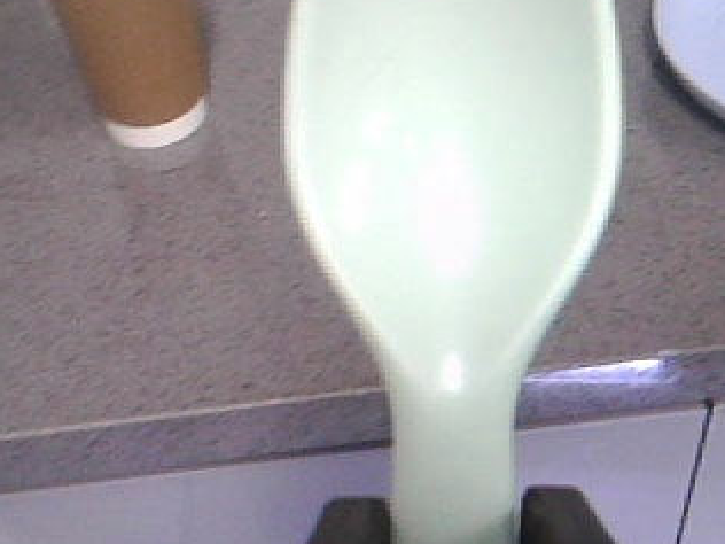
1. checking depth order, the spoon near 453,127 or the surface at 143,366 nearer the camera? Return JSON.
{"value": "spoon near 453,127"}
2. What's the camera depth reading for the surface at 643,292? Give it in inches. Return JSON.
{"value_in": 21.8}
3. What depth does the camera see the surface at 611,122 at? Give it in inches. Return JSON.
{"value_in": 5.2}
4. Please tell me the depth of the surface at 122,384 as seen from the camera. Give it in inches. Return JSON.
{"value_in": 21.4}
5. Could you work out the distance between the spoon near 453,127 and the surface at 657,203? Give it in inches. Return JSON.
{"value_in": 19.1}
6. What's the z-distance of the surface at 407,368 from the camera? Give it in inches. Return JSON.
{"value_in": 4.9}
